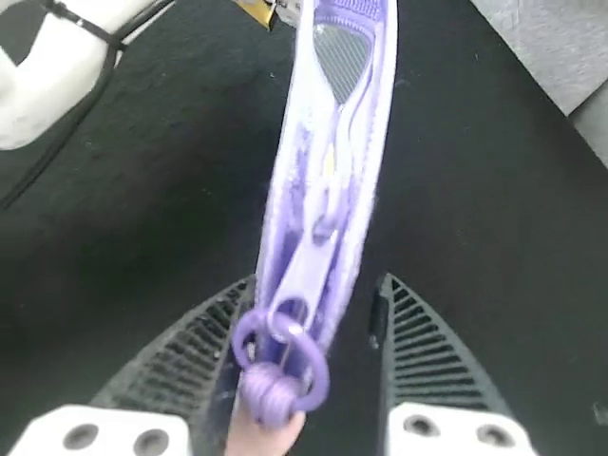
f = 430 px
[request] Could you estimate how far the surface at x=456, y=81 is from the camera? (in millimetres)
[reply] 379 mm
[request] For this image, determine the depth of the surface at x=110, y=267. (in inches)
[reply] 10.9 in
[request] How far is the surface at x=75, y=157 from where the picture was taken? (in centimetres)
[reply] 28.4 cm
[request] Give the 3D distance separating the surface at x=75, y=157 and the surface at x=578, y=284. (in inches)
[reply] 15.9 in
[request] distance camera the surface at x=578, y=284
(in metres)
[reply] 0.368 m
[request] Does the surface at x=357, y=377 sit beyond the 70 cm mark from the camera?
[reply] no
